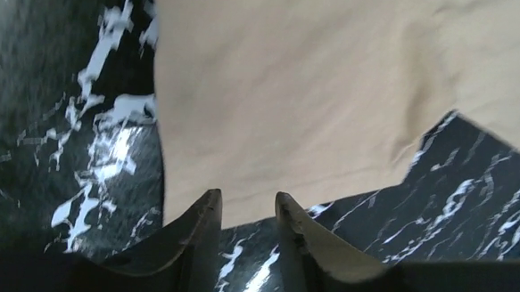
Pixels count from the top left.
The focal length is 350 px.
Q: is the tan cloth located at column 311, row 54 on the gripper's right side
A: yes
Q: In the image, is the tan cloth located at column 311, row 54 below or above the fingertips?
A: above
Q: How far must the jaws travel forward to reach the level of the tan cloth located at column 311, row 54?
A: about 8.0 centimetres
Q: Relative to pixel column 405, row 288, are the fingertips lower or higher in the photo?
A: higher
